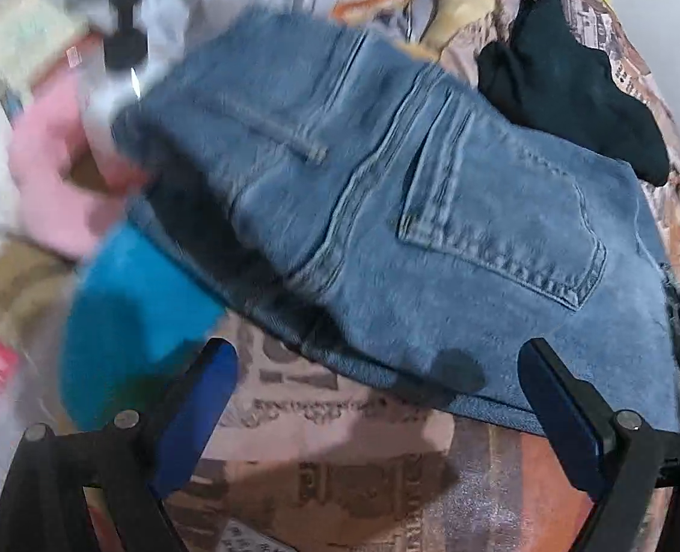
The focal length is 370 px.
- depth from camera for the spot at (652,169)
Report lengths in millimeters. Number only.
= 282
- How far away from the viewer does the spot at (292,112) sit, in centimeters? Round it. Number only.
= 14
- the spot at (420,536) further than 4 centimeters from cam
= yes
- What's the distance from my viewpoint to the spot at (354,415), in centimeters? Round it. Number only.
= 13
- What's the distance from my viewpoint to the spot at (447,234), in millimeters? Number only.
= 149
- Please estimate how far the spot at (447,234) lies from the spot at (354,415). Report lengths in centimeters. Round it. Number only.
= 8
